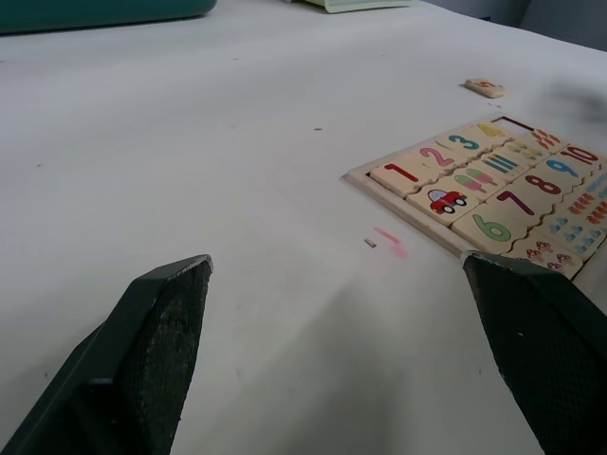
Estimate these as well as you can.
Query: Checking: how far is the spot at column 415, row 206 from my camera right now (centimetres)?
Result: From the lens, the spot at column 415, row 206 is about 19.9 centimetres away.
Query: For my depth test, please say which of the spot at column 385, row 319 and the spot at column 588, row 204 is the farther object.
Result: As for the spot at column 385, row 319 and the spot at column 588, row 204, the farther away is the spot at column 588, row 204.
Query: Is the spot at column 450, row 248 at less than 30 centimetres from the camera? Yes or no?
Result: Yes
